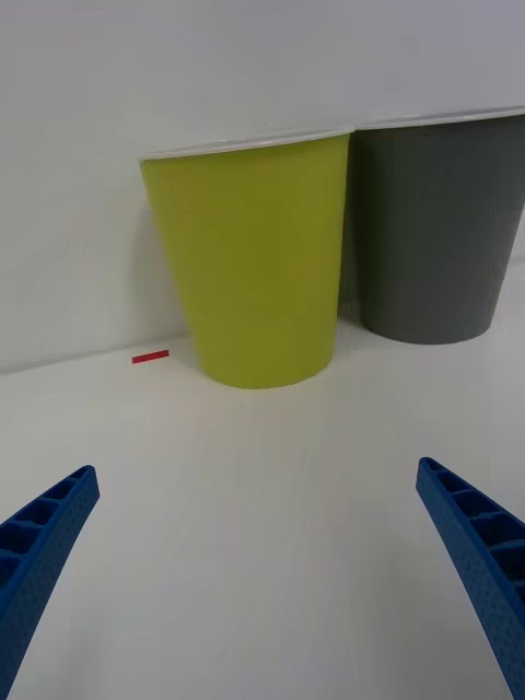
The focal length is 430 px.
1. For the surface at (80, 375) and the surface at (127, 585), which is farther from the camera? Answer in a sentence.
In this photo, of the surface at (80, 375) and the surface at (127, 585), the more distant one is the surface at (80, 375).
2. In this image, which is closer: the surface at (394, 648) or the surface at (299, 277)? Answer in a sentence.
The nearer to the camera, of the surface at (394, 648) and the surface at (299, 277), is the surface at (394, 648).
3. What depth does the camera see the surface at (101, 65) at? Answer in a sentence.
The distance between the lens and the surface at (101, 65) is 0.427 m.
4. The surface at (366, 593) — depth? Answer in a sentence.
Measured from the camera, the surface at (366, 593) is 0.234 m away.
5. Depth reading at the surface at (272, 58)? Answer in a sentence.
The depth of the surface at (272, 58) is 0.472 m.
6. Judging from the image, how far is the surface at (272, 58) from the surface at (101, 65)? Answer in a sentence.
The estimated distance from the surface at (101, 65) to the surface at (272, 58) is 0.183 m.
